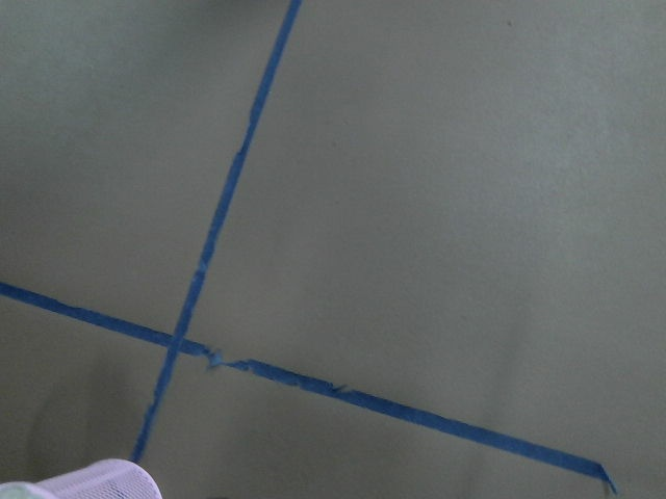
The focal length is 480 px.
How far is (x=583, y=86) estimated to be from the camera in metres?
0.375

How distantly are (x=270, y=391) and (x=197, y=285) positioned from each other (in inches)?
3.95

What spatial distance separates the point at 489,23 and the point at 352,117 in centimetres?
14.0

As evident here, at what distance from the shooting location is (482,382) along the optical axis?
0.333m

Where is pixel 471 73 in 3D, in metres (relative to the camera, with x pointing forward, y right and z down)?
(0.390, 0.112, -0.142)

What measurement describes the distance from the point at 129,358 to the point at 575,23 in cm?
44.4

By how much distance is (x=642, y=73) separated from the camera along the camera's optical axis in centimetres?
37.1

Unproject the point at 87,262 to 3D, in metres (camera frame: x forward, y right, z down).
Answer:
(0.396, -0.203, 0.012)

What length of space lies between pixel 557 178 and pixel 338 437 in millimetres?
248

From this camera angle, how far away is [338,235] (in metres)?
0.373

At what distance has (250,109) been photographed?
0.410m

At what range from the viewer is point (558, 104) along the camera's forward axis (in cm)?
37.4

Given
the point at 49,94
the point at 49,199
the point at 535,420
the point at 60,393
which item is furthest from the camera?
the point at 49,94

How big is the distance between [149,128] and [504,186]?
0.300 m

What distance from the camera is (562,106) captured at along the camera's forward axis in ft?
1.225

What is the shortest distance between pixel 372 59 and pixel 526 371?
0.899 ft

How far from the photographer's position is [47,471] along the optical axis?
35.9cm

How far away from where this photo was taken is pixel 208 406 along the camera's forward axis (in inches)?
13.96

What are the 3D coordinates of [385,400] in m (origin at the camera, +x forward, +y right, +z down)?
(0.339, 0.036, 0.108)

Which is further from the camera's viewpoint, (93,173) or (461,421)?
(93,173)

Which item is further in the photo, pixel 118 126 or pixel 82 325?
pixel 118 126

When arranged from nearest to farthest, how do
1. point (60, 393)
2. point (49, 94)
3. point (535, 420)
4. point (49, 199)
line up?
point (535, 420)
point (60, 393)
point (49, 199)
point (49, 94)

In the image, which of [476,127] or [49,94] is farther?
[49,94]
